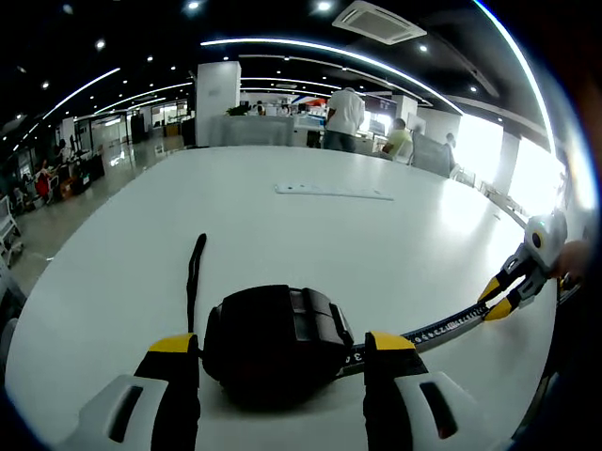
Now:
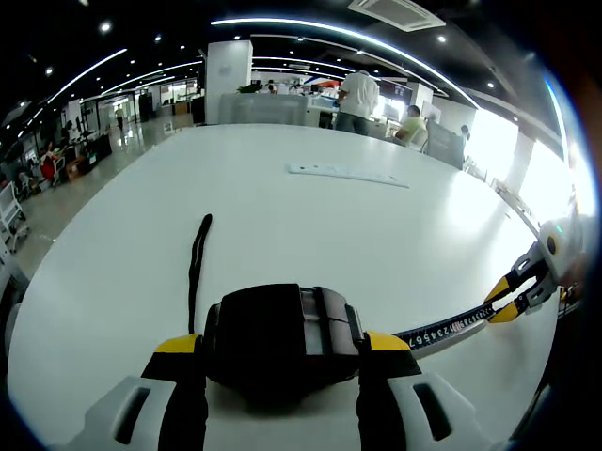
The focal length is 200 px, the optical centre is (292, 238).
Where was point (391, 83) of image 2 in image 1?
[376, 97]
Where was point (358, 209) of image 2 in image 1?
[347, 224]
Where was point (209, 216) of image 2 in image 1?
[203, 235]
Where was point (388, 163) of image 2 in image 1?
[375, 177]
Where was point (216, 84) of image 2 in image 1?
[206, 105]
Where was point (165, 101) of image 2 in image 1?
[156, 123]
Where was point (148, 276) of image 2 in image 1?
[145, 293]
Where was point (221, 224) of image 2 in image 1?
[215, 242]
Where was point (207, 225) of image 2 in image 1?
[202, 243]
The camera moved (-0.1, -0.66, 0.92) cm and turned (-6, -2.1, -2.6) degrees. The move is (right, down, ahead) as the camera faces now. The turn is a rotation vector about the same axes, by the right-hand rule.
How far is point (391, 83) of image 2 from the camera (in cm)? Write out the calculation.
Match in image 1: (376, 97)
Lens distortion: too large to triangulate
Estimated depth: about 332.1 cm
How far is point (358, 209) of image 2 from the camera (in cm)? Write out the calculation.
Match in image 1: (347, 224)
Lens distortion: small
Without the rotation = (347, 224) rotated by (6, 2.1, 2.6) degrees = (357, 205)
Shift in y = 205 - 209 = -4 px, too small to triangulate
Estimated depth: about 28.6 cm
